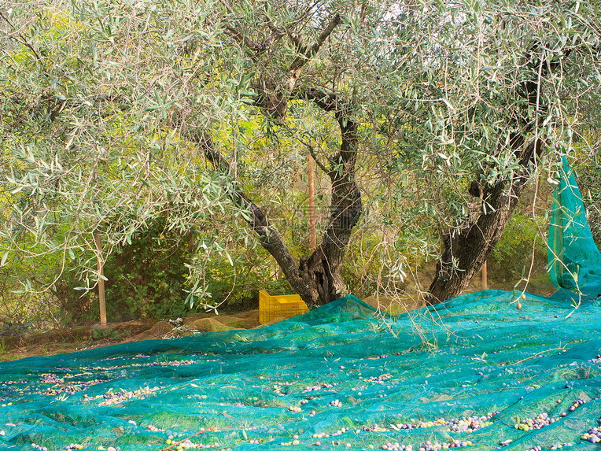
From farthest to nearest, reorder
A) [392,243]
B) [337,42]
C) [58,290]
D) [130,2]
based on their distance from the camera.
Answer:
[58,290]
[337,42]
[392,243]
[130,2]

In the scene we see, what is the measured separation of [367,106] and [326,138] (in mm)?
1187

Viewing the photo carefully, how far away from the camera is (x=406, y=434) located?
2.59 m

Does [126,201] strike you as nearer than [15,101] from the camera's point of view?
Yes

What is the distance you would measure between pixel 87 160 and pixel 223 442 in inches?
62.3

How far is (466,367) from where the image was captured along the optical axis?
3.62 m

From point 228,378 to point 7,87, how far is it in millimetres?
2440

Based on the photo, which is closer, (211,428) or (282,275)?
(211,428)

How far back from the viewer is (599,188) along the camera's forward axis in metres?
5.29

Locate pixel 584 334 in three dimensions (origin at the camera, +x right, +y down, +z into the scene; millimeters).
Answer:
(2232, 854, 4182)

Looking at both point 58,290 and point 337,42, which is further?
point 58,290

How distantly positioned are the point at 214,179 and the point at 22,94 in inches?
63.5

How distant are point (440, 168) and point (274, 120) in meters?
1.66

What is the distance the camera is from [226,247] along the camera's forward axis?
10.1 ft

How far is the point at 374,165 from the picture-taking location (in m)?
3.54

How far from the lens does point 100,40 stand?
259 centimetres

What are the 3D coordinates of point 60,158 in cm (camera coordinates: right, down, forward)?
(-137, -38, 307)

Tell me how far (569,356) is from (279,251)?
2763 millimetres

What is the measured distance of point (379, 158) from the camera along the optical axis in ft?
10.1

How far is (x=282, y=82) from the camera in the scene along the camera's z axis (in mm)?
3959

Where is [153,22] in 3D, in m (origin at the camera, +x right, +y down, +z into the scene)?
(-0.72, -0.99, 2.63)

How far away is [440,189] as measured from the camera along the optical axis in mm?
3240

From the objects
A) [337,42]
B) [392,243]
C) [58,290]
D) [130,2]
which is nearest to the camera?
[130,2]
